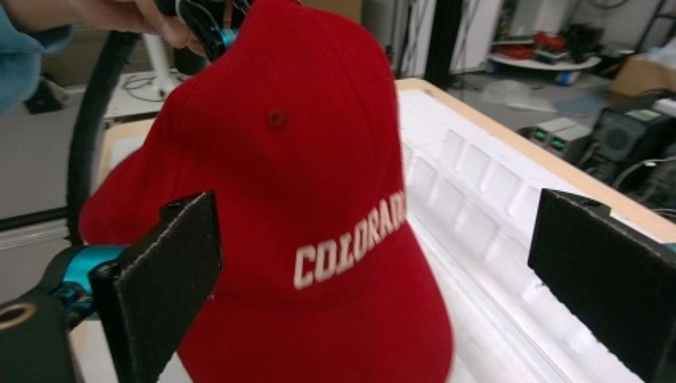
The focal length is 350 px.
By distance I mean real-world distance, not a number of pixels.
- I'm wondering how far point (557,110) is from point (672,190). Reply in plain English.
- Going straight from point (672,190) to point (557,110) covers 106 cm.
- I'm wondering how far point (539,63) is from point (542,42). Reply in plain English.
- Going straight from point (542,42) to point (539,63) covers 15 cm.
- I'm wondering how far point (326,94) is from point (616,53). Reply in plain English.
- Going straight from point (616,53) to point (326,94) covers 328 cm.
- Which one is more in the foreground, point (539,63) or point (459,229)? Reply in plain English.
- Checking point (539,63) against point (459,229), the one with less depth is point (459,229).
